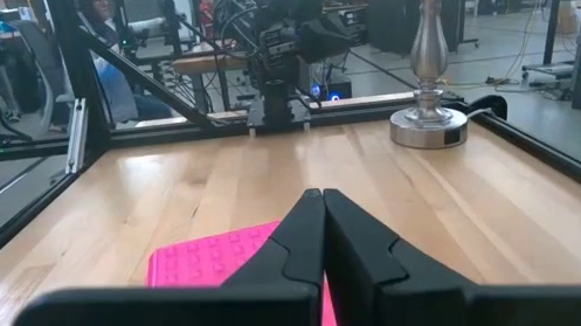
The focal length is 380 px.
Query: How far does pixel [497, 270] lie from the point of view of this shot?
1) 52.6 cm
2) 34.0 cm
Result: 2)
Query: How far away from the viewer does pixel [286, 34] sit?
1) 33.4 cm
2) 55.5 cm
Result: 2)
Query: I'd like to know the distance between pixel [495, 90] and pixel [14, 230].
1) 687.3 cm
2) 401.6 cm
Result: 2)
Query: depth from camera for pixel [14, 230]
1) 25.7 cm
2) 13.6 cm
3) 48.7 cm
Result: 3)
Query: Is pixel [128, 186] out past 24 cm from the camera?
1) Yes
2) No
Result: 1)
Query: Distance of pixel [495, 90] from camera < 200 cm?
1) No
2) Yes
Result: 1)
